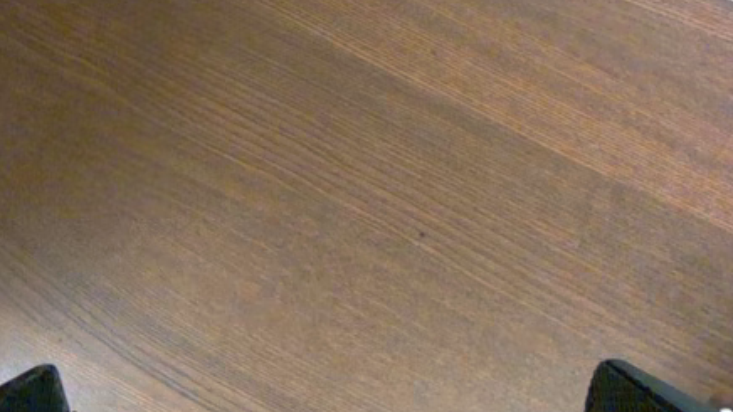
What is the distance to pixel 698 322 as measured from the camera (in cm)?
37.3

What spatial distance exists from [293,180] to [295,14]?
0.123 meters

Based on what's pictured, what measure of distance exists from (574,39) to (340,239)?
0.711 feet

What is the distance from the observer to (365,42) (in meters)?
0.394

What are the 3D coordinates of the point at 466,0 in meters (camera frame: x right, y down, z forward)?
(0.071, -0.148, 0.395)

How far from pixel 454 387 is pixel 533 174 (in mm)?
155

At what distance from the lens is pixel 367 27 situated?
395 millimetres

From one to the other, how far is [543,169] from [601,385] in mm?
305

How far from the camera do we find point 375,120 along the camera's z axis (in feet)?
1.277

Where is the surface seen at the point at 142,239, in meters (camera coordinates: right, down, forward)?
(-0.163, 0.024, 0.386)

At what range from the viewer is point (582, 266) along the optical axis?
0.378 m

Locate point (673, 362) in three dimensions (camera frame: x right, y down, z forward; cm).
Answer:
(20.2, 10.3, 37.1)

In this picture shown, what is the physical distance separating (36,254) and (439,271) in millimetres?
293

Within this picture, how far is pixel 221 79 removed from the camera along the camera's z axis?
1.292 ft

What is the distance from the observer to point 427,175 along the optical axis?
0.385m

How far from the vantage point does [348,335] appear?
14.86 inches

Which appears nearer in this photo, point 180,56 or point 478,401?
point 478,401

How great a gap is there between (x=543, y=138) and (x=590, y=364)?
15.5cm

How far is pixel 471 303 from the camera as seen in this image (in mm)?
378
